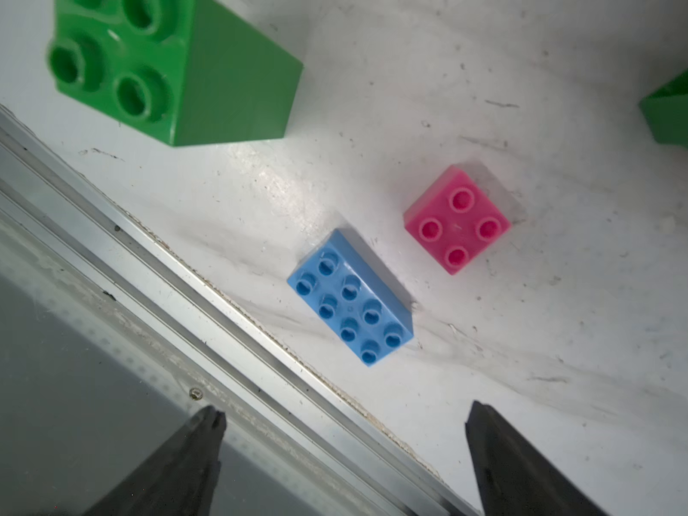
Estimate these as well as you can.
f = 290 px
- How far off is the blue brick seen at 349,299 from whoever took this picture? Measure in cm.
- around 14.0 cm
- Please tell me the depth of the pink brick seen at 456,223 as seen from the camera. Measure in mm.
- around 122 mm
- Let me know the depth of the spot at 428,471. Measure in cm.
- around 20.4 cm
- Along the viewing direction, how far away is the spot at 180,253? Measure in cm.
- around 17.2 cm
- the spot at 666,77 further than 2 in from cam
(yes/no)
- yes
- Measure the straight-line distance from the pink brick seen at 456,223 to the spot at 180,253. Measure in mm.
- around 153 mm
